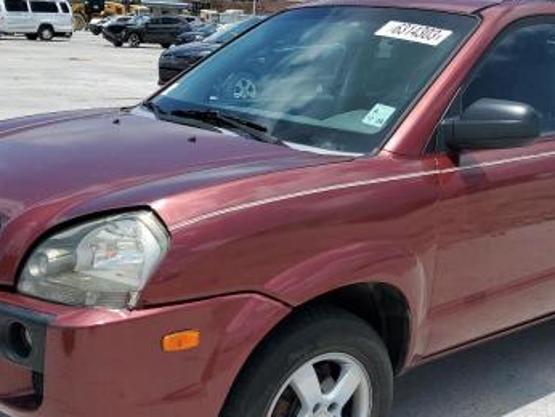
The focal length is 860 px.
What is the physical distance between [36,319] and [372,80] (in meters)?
1.66

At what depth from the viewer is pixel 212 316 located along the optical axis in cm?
251

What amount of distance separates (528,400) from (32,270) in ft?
8.24

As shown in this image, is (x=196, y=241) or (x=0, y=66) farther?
(x=0, y=66)

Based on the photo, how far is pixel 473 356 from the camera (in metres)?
4.50

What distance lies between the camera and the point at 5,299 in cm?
253

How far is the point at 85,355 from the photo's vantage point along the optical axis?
237 centimetres

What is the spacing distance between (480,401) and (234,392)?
5.65ft

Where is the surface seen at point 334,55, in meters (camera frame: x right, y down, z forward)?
(0.24, -0.64, 3.67)

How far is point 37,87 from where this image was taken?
17.8 meters

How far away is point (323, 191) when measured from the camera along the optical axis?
111 inches

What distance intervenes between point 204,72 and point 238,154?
4.04 feet

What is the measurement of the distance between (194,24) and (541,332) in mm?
35586

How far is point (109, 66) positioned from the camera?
85.5 feet

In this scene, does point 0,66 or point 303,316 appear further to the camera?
point 0,66

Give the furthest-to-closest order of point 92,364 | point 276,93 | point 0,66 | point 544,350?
point 0,66, point 544,350, point 276,93, point 92,364

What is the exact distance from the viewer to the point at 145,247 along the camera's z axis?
8.09 feet

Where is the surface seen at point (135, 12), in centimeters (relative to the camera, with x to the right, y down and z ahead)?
(-989, -1370, 6246)

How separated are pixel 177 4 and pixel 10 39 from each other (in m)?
40.9

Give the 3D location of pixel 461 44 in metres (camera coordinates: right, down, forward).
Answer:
(0.72, -0.64, 3.39)

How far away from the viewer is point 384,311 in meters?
3.14

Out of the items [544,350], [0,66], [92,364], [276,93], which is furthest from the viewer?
[0,66]

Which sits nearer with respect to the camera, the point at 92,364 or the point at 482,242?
the point at 92,364
